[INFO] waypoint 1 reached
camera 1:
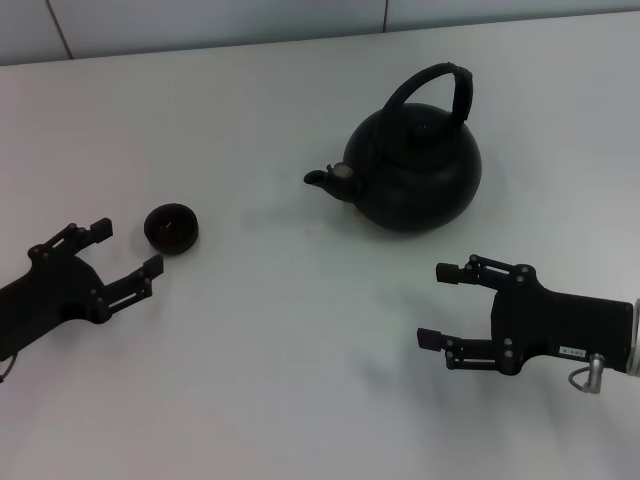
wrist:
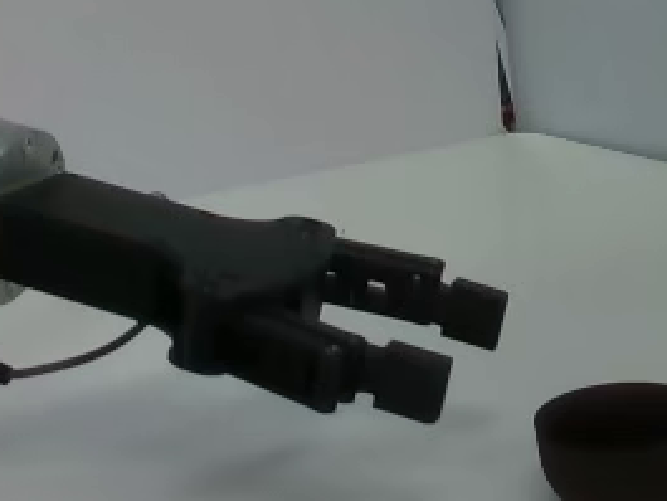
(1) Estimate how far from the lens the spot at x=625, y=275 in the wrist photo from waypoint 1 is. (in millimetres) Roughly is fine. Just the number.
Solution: 670
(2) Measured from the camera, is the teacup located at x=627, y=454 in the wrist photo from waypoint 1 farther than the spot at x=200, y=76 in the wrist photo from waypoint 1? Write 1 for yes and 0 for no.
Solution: 0
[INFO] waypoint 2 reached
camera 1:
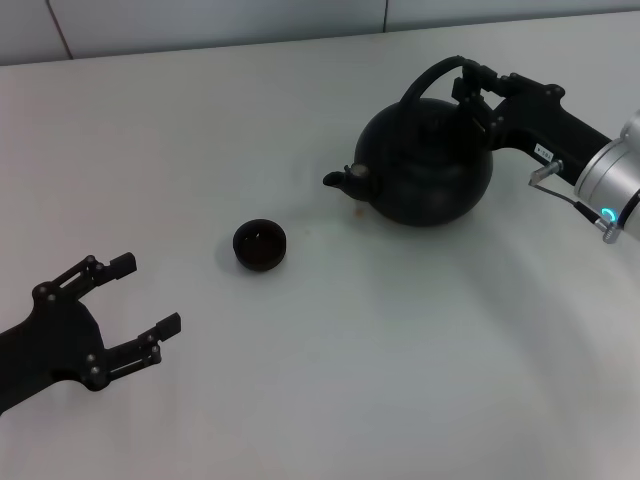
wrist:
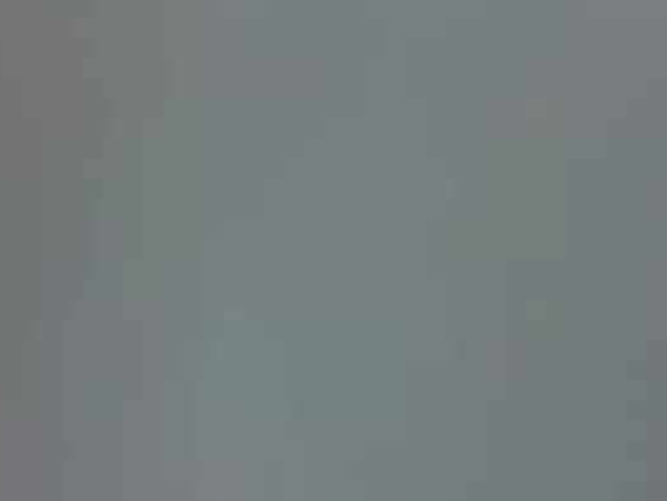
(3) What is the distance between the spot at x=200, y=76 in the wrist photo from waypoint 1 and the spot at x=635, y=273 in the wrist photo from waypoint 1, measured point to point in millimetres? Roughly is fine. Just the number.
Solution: 325
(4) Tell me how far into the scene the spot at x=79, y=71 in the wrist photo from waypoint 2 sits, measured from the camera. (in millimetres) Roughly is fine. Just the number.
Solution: 502
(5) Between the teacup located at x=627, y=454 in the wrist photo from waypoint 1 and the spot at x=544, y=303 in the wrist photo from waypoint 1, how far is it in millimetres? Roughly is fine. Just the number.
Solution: 231
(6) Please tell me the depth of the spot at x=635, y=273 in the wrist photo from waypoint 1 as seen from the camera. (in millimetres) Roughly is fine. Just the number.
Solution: 673
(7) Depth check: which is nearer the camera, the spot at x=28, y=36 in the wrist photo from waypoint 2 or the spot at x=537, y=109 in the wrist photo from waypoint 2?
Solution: spot at x=537, y=109 in the wrist photo from waypoint 2
